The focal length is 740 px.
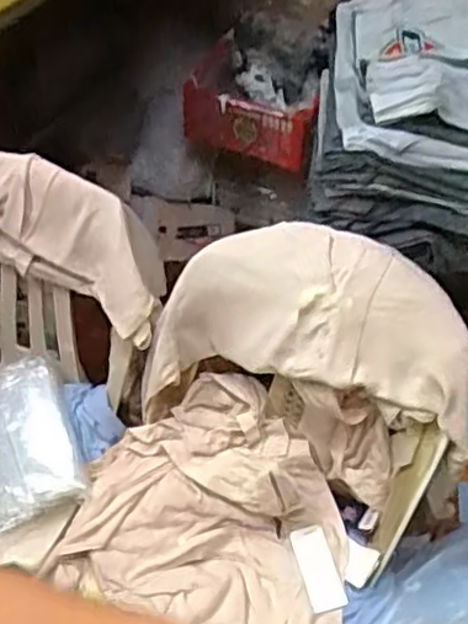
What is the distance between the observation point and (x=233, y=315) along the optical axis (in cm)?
95.2

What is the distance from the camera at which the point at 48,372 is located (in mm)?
1206

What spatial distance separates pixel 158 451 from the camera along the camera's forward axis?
3.514 ft

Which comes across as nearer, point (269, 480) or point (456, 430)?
point (456, 430)

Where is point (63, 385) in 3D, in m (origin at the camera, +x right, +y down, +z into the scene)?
(-0.283, 0.124, 1.200)

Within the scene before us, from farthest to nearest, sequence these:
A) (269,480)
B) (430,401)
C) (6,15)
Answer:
(6,15) → (269,480) → (430,401)

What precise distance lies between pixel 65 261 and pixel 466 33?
2.908ft

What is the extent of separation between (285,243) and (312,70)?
105.3 centimetres

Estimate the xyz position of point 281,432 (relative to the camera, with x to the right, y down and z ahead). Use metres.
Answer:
(0.064, 0.171, 1.041)

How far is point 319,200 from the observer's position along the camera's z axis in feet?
4.537

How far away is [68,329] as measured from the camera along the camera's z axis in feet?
3.808

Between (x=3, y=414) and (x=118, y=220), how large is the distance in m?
0.374

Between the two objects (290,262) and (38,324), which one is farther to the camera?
(38,324)

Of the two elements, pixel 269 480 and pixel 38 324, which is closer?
pixel 269 480

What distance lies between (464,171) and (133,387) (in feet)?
2.153

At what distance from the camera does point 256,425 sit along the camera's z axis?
1040 mm

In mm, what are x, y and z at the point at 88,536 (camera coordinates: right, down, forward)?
(-206, 317, 1006)

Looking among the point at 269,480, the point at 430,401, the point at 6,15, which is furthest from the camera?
the point at 6,15

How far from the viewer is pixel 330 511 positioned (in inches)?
40.89

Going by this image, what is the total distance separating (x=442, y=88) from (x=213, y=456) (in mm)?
702

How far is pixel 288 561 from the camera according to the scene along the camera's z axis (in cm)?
103.8

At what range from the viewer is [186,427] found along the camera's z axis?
107.0cm

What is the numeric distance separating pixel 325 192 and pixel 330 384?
0.559 metres
